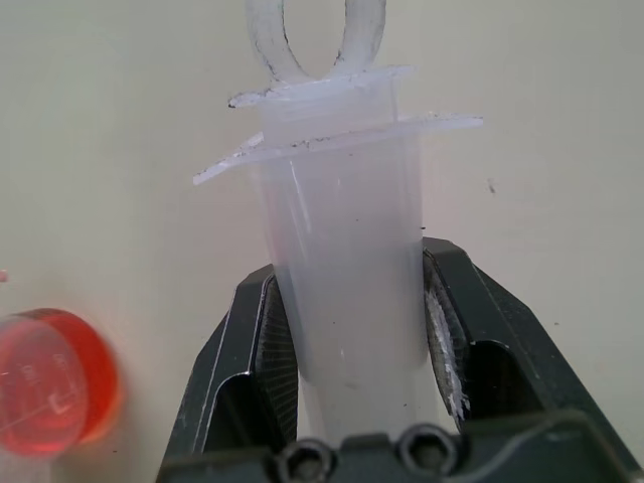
- I want to know how far the surface at (273, 112) is from the camera. Tell me briefly.
- It's 7.2 centimetres away.
- I want to know how far the surface at (259, 297) is from the camera. Tell me briefly.
- It's 7.5 centimetres away.
- I want to know how far the surface at (360, 128) is from the camera. Tell me briefly.
- It's 7.2 centimetres away.
- I want to know how far the surface at (406, 233) is from the camera. Tell me briefly.
- It's 7.7 centimetres away.
- I want to know how far the surface at (386, 332) is from the camera. Tell me briefly.
- It's 8.0 centimetres away.
- I want to know how far the surface at (271, 199) is from the camera. Tell me briefly.
- It's 7.7 centimetres away.
- Work out how far the surface at (347, 351) is from the camera's viewpoint. Tell me briefly.
- Maybe 8.1 centimetres.
- need distance the surface at (360, 128) to the surface at (406, 233)
Tell me briefly.
- Just about 2.2 centimetres.
